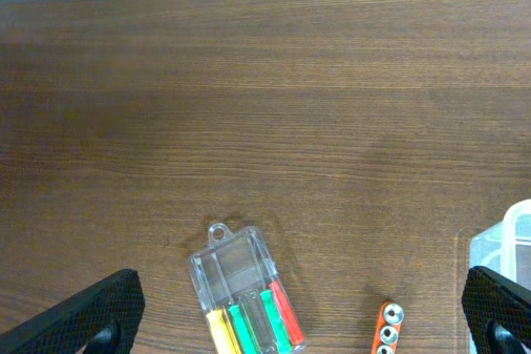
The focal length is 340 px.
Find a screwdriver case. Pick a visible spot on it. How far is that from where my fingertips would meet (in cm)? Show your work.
Where the fingertips would meet: pixel (301, 287), depth: about 9.5 cm
Screwdriver case: pixel (247, 308), depth: about 30.2 cm
Ahead = object depth - fingertip depth = 30.2 - 9.5 = 20.7 cm
Right of the fingertips: about -5.1 cm
Down from the fingertips: about 9.2 cm
Distance = sqrt(ahead^2 + right^2 + down^2) = sqrt(20.7^2 + (-5.1)^2 + 9.2^2) = 23.2 cm
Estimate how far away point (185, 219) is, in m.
0.341
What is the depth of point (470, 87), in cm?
36.0
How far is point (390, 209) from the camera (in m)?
0.325
